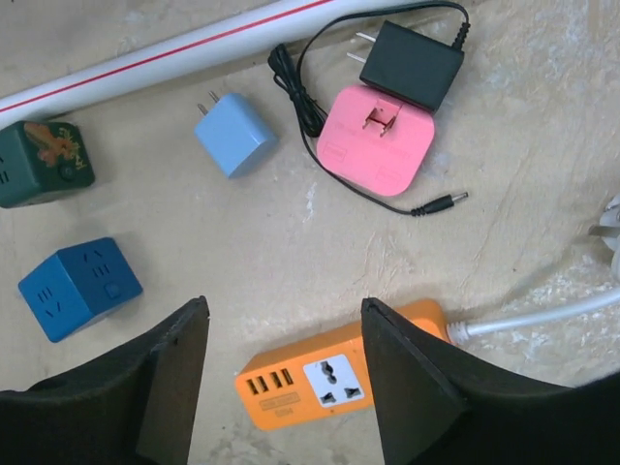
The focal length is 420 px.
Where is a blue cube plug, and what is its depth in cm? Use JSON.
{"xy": [81, 283], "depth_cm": 32.2}
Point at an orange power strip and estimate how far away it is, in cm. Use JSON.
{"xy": [301, 383], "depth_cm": 29.6}
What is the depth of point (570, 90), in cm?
23.1
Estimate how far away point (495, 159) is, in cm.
25.1
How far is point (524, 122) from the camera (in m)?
0.242
